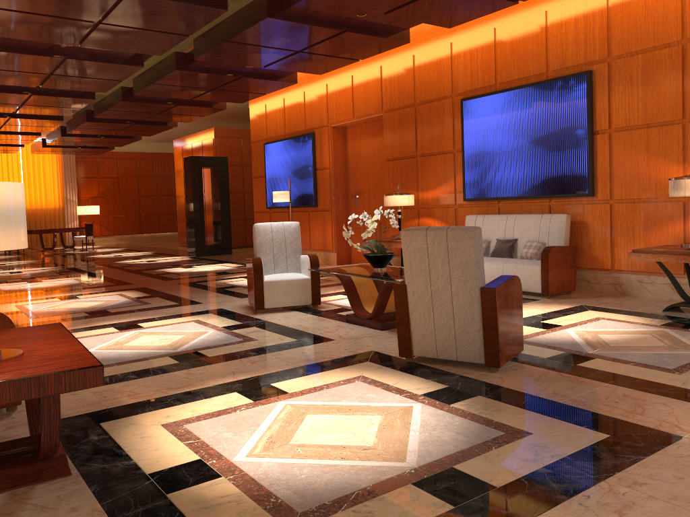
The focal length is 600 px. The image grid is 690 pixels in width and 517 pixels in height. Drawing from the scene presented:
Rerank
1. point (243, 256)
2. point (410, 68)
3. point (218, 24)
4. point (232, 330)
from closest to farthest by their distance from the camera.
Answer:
point (232, 330), point (218, 24), point (410, 68), point (243, 256)

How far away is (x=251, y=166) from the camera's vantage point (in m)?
17.8

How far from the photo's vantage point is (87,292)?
28.7 ft

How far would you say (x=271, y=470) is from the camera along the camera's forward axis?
2.56 meters

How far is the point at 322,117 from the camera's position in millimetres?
11391

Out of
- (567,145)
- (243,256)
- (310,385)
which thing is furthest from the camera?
(243,256)

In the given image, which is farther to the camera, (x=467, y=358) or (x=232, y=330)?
(x=232, y=330)

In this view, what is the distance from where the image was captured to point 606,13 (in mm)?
6712

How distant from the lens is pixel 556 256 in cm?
671

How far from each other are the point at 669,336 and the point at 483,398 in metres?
2.20

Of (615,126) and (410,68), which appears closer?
(615,126)

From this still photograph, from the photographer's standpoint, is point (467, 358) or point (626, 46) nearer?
point (467, 358)

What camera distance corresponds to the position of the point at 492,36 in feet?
26.3

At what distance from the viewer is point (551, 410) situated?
3.16 meters

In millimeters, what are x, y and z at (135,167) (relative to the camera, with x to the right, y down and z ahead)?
(-8849, -2823, 25252)

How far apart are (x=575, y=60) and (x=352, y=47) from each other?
289 cm

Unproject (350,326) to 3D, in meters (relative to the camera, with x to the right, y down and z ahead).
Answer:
(0.05, 0.86, 5.55)

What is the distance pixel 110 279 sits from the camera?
10456 millimetres

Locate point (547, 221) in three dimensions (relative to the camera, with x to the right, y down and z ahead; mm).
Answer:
(2429, -154, 7164)

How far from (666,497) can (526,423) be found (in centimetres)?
83

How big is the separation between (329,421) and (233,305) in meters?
4.13

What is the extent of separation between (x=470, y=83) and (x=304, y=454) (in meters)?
6.74

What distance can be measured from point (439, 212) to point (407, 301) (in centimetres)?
505
